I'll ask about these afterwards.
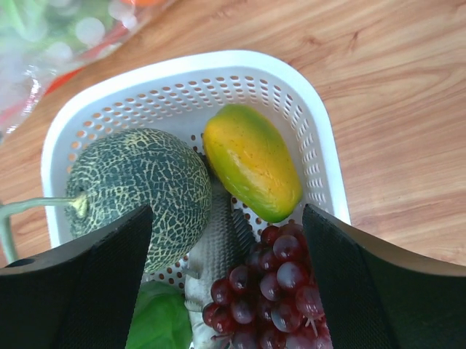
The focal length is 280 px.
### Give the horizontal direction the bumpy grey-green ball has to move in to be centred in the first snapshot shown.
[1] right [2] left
[1]

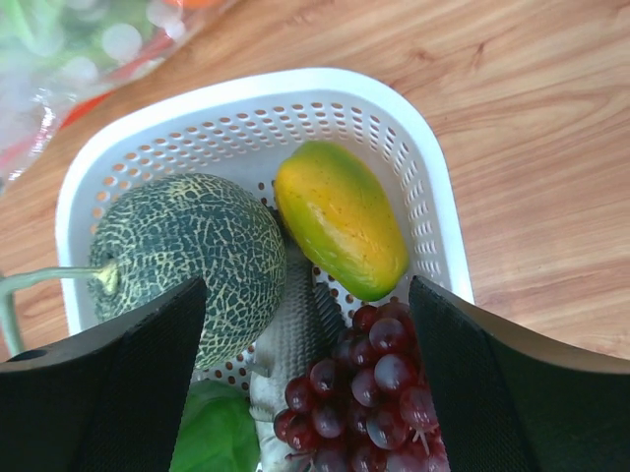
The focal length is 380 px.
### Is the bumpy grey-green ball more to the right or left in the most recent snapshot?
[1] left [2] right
[1]

